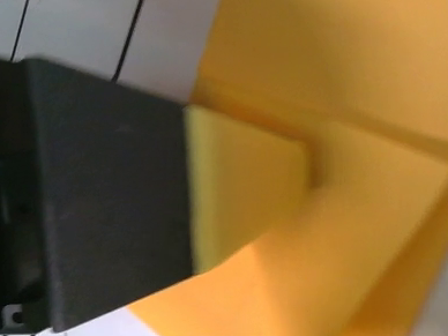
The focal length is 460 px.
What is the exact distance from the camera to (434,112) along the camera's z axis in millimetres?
116

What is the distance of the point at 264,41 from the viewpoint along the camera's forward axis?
14.9 centimetres

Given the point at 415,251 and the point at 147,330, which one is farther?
the point at 147,330

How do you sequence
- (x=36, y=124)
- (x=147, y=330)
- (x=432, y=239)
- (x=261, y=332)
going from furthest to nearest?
(x=147, y=330), (x=261, y=332), (x=432, y=239), (x=36, y=124)

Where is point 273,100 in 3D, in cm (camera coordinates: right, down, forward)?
(1.5, -2.0, 14.4)

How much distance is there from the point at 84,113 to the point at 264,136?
0.134 feet

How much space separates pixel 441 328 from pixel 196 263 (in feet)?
0.198

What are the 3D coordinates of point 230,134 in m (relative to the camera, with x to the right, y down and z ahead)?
(0.001, -0.007, 0.099)

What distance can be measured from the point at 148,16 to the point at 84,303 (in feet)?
0.416

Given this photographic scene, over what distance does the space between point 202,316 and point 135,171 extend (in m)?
0.079

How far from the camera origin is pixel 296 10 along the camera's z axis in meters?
0.142

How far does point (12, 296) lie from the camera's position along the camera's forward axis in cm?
10.4

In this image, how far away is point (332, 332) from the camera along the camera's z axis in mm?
124

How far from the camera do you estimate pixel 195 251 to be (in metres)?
0.095

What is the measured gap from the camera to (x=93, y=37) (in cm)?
20.8

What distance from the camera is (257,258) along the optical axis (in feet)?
0.465

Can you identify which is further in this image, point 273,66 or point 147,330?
point 147,330
